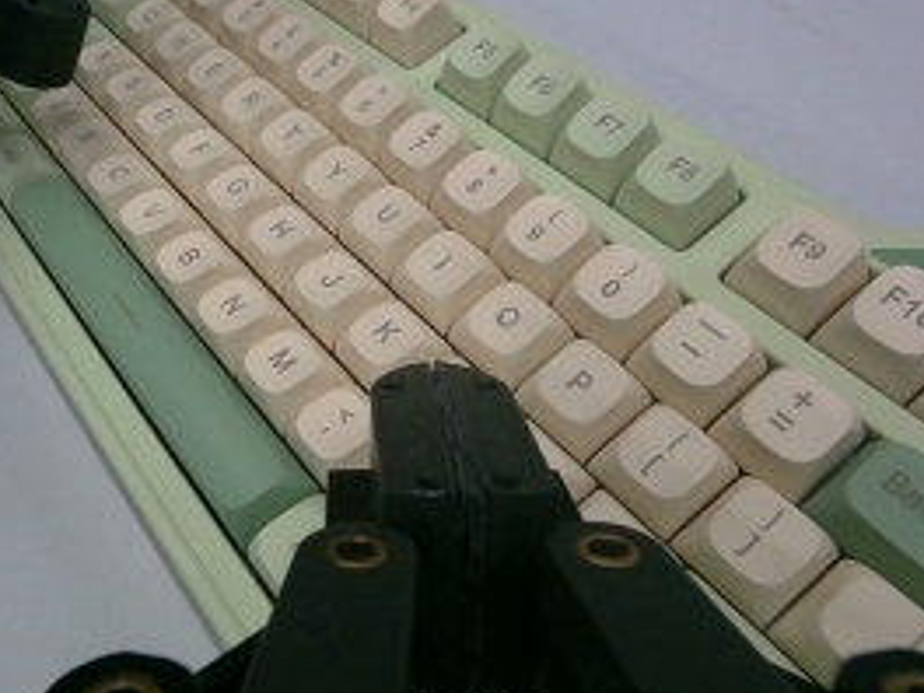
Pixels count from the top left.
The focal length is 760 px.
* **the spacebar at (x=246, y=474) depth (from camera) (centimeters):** 14.0
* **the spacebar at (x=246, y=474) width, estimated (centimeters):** 1.7
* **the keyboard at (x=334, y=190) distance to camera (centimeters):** 17.1
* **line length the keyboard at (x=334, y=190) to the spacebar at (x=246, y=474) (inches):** 2.7
